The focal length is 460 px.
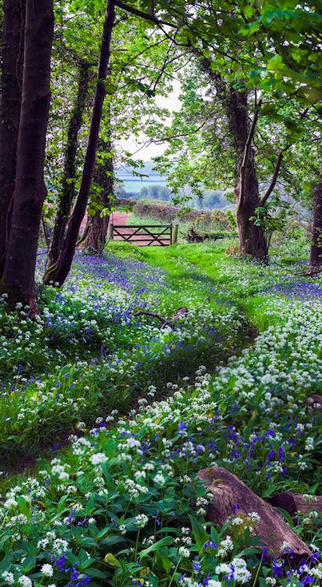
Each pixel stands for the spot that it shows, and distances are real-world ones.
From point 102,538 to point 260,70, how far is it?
3519mm

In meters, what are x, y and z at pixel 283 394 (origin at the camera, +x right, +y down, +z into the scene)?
(1.70, 1.41, 6.40)

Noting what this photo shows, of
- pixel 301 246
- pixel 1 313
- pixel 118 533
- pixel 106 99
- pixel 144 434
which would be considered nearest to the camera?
pixel 118 533

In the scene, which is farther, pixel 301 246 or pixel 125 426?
pixel 301 246

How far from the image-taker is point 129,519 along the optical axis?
11.3 feet

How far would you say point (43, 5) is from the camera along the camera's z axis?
774 cm

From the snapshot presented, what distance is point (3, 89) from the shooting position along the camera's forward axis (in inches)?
352

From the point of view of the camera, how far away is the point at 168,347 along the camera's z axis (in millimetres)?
8511

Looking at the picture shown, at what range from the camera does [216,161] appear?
69.6ft

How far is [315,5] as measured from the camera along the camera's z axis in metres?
2.94

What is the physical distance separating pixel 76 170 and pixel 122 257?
8135 mm

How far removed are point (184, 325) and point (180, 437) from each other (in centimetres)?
498

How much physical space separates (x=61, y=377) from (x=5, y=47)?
260 inches

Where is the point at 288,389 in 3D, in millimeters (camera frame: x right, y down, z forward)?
(1783, 1343, 6451)

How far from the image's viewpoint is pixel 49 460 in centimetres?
521

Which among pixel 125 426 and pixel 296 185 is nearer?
pixel 125 426

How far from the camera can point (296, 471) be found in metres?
4.81

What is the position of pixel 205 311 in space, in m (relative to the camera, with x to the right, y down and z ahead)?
(1.07, 0.41, 10.91)

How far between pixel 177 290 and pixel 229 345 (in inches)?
213

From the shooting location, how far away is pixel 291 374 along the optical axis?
6.52 m

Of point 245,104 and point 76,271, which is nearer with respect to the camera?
point 76,271

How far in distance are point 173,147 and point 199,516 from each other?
19330 millimetres

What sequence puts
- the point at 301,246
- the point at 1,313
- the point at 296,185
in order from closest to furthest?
1. the point at 1,313
2. the point at 296,185
3. the point at 301,246
